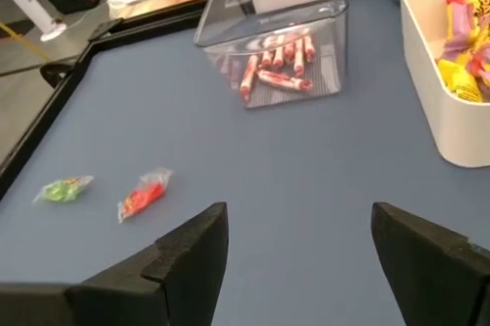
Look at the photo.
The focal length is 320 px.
- Distance the end effector must still advance to draw even with the white bin at <479, 139> (millimetres)? A rough figure will do. Just the number.
= 128
- Looking at the image, is the green candy packet situated on the gripper's left or right?
= left
- I want to know how far the green candy packet is from the camera. Answer in millimetres. A rough figure will do. Just the number.
= 385
- Is the white bin at <479, 139> located on the left relative to the gripper in this image?
= no
